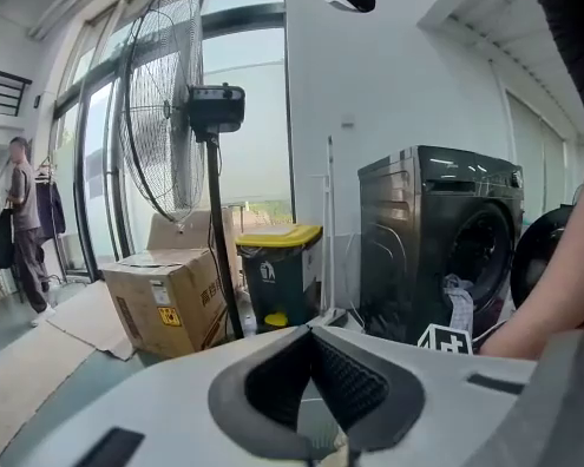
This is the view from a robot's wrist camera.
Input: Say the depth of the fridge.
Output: This image doesn't seem to have a fridge in it.
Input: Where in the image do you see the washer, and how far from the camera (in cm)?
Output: 445,238, 39.7 cm
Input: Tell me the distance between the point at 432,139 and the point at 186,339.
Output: Estimated: 194.3 cm.
